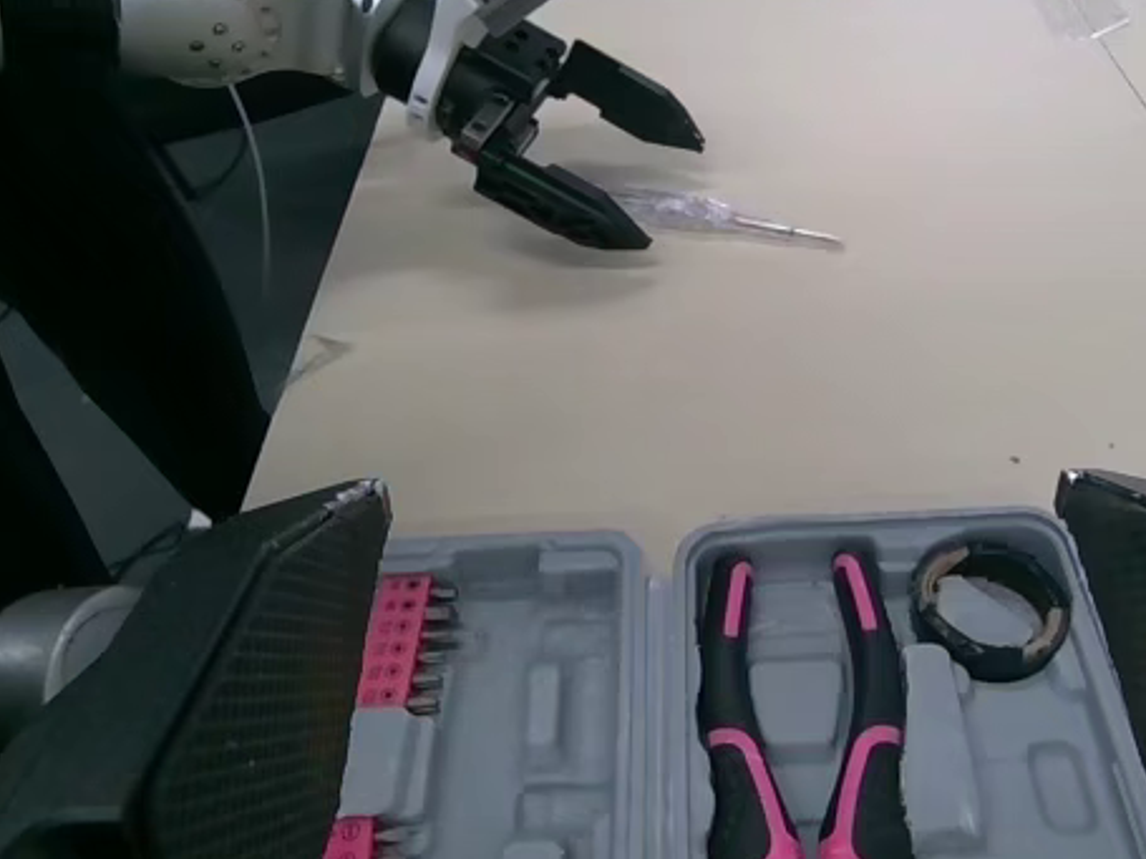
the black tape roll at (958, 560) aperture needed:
0.045 m.
